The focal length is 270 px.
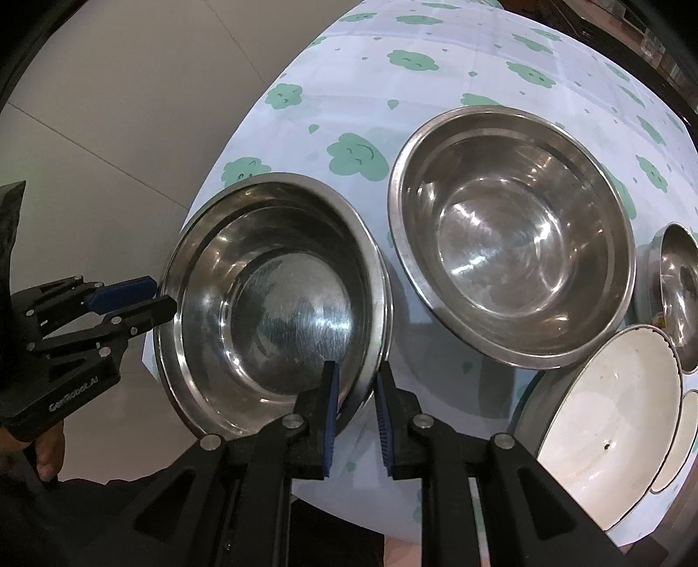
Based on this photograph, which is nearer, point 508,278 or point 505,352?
point 505,352

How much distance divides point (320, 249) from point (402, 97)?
19.1cm

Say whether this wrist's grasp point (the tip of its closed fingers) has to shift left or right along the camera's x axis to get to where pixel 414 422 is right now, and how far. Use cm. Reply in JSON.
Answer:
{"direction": "right", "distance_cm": 1.9}

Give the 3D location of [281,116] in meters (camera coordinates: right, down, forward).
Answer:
(-0.080, -0.208, 0.244)

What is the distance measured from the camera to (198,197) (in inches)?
10.06

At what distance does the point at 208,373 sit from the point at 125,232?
1.336ft

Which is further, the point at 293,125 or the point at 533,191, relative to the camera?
the point at 293,125

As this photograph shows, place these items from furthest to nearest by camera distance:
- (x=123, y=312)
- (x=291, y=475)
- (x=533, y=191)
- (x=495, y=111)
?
(x=533, y=191)
(x=495, y=111)
(x=123, y=312)
(x=291, y=475)

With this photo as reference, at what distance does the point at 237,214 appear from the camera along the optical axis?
0.576 ft

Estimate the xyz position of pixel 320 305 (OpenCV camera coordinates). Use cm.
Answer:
(-2.2, 0.4, 18.9)

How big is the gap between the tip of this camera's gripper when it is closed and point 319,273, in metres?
0.088

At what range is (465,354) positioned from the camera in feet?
0.570

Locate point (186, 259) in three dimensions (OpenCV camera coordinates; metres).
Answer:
(-0.125, -0.031, 0.175)

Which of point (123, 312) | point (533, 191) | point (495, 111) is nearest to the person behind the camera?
point (123, 312)

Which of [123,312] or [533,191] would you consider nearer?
[123,312]

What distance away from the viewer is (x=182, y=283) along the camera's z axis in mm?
177

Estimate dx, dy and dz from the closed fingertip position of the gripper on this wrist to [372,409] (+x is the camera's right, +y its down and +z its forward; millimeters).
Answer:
(14, 43, 53)

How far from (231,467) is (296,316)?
0.444ft

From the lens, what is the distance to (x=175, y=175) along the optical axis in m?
0.423

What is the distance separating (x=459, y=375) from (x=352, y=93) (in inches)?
11.59

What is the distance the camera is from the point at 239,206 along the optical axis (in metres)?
0.171

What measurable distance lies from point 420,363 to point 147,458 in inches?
31.60

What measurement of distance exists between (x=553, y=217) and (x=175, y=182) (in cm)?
62.0

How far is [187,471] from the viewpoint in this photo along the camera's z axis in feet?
0.172

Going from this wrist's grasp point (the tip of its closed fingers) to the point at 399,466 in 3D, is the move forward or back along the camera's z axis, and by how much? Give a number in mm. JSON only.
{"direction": "back", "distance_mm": 65}

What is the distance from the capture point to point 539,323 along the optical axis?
15.5cm

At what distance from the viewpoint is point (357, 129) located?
8.64 inches
